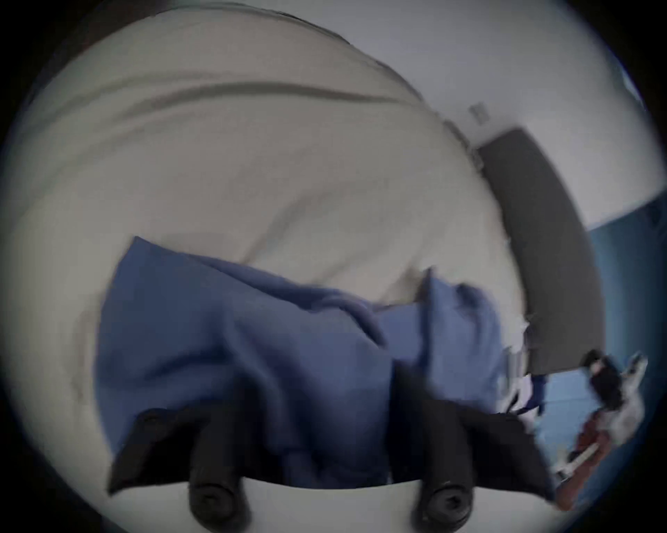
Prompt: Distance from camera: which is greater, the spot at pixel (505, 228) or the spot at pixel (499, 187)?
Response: The spot at pixel (499, 187)

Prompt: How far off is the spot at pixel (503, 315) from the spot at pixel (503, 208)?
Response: 0.875 m

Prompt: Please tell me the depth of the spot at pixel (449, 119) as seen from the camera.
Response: 0.824 m

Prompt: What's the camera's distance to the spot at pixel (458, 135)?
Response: 0.724 m

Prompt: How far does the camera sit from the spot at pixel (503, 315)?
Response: 0.357 m

